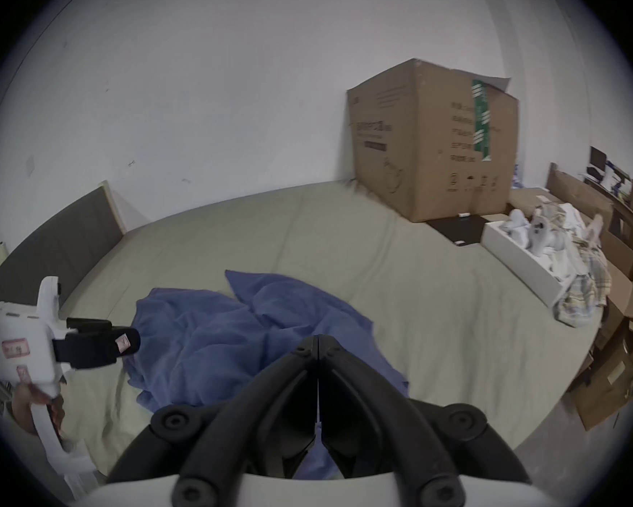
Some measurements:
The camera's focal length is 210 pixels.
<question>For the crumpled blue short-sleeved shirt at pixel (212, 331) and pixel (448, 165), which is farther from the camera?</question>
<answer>pixel (448, 165)</answer>
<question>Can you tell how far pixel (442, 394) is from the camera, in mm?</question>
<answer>195 mm</answer>
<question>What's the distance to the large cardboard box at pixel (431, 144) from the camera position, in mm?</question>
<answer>466 mm</answer>
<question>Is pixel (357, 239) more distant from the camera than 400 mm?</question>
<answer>yes</answer>
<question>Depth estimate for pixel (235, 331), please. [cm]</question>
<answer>26.2 cm</answer>
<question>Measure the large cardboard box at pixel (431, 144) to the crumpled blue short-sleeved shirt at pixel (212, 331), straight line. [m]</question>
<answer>0.666 m</answer>
